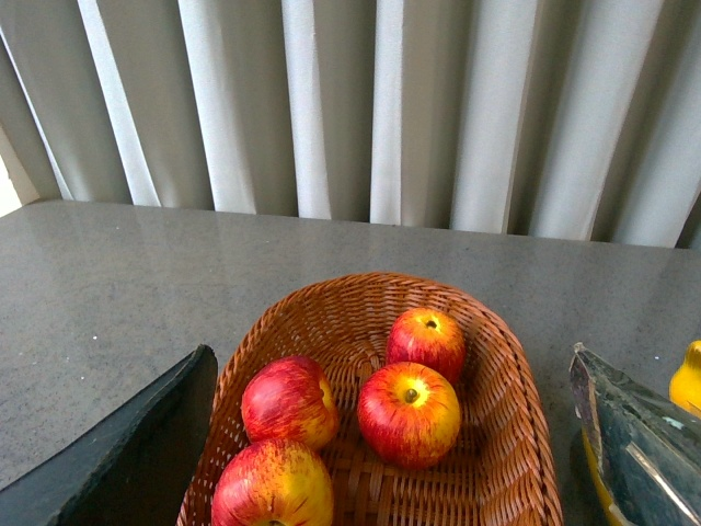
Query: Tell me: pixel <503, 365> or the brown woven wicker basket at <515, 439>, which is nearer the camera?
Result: the brown woven wicker basket at <515, 439>
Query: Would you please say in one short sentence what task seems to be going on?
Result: The gripper seems to be picking apples from, or placing them into, a wicker basket.
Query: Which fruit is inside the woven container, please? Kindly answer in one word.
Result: Apples
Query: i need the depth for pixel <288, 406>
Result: about 11.6 in
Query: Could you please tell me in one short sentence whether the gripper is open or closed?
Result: The gripper is open.
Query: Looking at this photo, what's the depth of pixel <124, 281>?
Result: about 22.8 in
